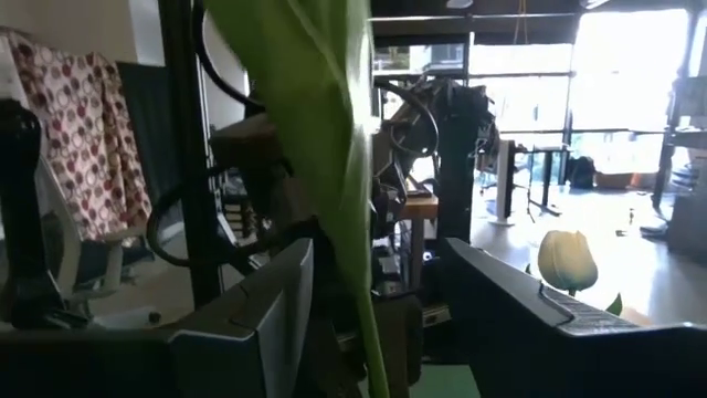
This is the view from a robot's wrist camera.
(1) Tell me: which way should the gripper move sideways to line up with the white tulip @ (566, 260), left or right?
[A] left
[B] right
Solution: B
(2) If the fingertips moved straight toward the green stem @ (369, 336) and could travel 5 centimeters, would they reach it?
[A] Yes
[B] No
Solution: A
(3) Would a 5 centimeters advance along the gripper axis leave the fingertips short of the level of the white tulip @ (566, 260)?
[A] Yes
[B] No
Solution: A
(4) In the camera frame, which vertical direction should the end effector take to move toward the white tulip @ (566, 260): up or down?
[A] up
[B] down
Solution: B
